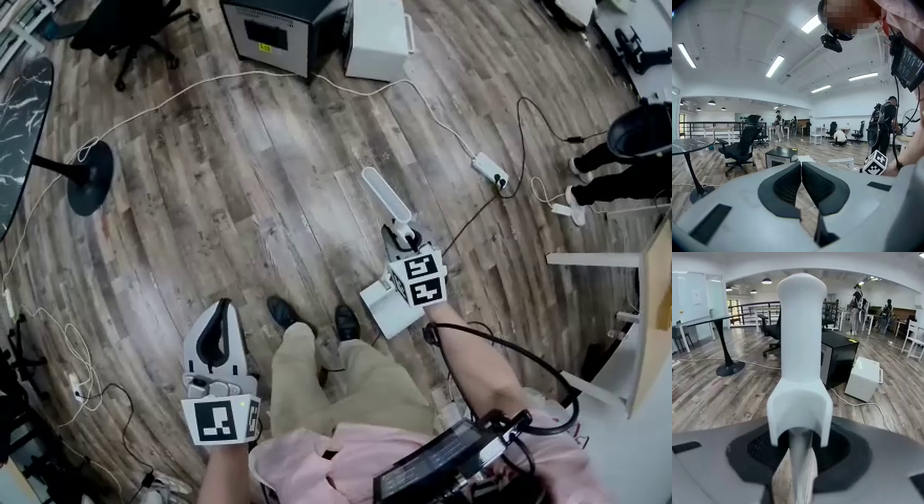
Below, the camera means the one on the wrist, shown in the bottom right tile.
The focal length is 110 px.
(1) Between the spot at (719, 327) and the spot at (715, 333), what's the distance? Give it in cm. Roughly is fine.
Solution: about 317 cm
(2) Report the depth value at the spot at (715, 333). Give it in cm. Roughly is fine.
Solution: about 312 cm
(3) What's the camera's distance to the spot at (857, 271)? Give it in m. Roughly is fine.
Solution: about 2.00 m
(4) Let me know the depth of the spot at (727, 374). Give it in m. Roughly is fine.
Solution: about 1.24 m
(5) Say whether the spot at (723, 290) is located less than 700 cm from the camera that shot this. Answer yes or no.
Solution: yes
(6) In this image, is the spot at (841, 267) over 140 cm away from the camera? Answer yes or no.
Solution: yes
